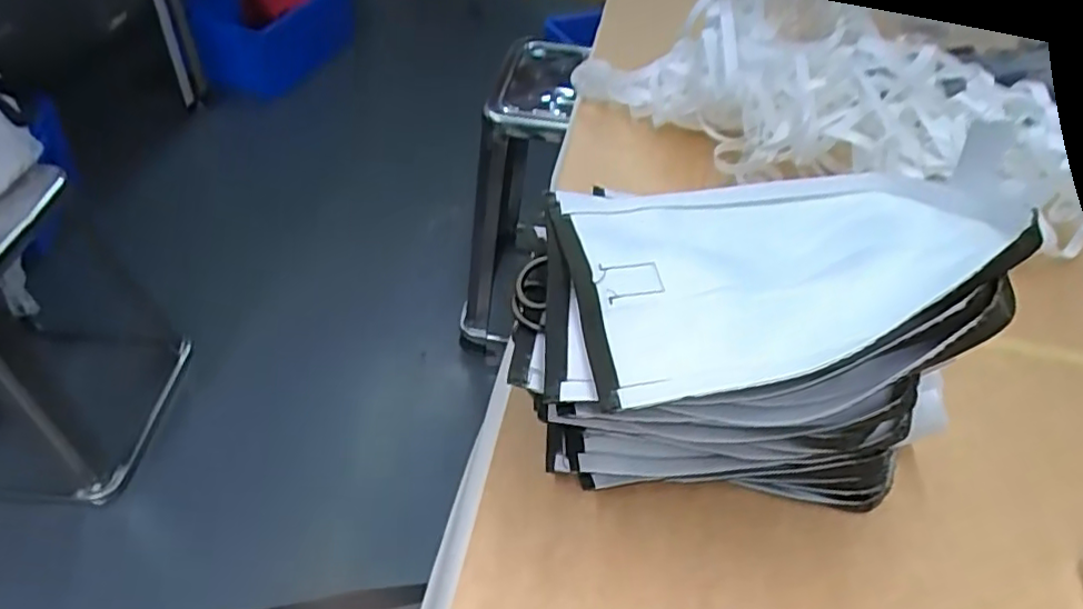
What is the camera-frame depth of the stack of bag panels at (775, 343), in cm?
33.2
